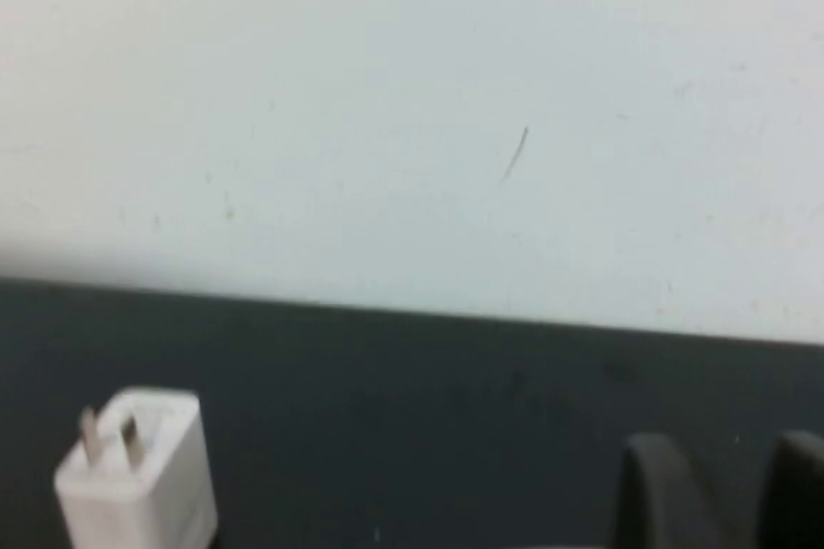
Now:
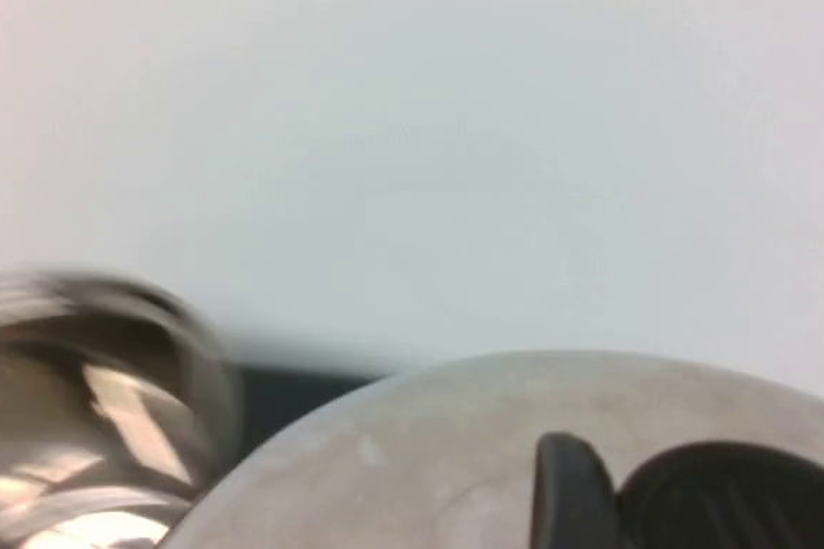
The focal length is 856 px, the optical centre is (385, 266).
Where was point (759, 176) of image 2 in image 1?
[559, 5]
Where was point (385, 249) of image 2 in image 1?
[147, 96]
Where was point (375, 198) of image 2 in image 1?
[135, 27]
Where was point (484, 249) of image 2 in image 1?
[263, 96]
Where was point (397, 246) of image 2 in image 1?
[161, 93]
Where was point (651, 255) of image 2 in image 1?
[445, 104]
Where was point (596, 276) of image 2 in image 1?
[386, 130]
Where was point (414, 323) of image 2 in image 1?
[181, 195]
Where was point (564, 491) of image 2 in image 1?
on the gripper
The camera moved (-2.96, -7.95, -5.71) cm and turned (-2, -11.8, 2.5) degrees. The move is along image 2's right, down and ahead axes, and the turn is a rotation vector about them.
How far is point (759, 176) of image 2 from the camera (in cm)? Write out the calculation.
Same point in image 1: (559, 5)
Lens distortion: small
Corrected for the turn = (559, 5) rotated by (2, 11.8, -2.5) degrees = (743, -59)
Disparity in y = -59 - 176 = -235 px
Pixels from centre = -59 - 266 = -325 px
Depth = (focal length * move down - pixels from centre * move ahead) / disparity = (856 * (-7.95) - (-325) * (-5.71)) / (-235) = (-6805.2 - 1855.75) / (-235) = -8660.95 / (-235) = 36.9 cm
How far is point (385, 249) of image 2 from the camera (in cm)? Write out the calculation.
Same point in image 1: (147, 96)
Lens distortion: small
Corrected for the turn = (147, 96) rotated by (2, 11.8, -2.5) degrees = (320, 78)
Disparity in y = 78 - 249 = -171 px
Pixels from centre = 78 - 266 = -188 px
Depth = (focal length * move down - pixels from centre * move ahead) / disparity = (856 * (-7.95) - (-188) * (-5.71)) / (-171) = (-6805.2 - 1073.48) / (-171) = -7878.68 / (-171) = 46.1 cm
